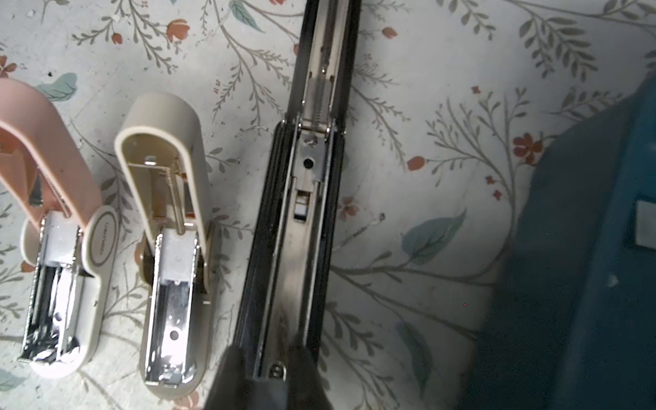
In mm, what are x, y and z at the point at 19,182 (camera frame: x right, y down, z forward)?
(-108, -7, 113)

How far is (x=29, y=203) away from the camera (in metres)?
0.12

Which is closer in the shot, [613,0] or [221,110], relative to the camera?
[221,110]

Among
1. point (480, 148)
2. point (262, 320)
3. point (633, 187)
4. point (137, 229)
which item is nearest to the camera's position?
point (633, 187)

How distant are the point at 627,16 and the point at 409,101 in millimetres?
116

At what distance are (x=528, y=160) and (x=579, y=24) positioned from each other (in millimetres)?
72

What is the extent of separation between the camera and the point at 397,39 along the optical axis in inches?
7.06

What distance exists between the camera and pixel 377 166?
172 millimetres

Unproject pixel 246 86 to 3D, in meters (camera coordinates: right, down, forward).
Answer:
(-0.040, -0.054, 0.167)

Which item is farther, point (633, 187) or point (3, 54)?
point (3, 54)

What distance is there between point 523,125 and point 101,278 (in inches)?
7.75

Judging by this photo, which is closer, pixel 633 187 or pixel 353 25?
pixel 633 187

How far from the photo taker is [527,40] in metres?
0.19

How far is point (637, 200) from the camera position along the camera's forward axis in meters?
0.18

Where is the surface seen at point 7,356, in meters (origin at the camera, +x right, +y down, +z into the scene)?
(-0.136, 0.060, 0.144)

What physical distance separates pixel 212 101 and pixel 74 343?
112 millimetres

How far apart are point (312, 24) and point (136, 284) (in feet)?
0.42

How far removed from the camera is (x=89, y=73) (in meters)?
0.16

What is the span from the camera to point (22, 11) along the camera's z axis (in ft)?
0.51

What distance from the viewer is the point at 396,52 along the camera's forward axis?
17.9cm

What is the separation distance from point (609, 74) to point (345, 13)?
0.13 metres

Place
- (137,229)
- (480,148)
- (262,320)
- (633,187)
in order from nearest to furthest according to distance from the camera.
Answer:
(633,187) → (262,320) → (137,229) → (480,148)

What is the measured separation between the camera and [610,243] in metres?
0.11
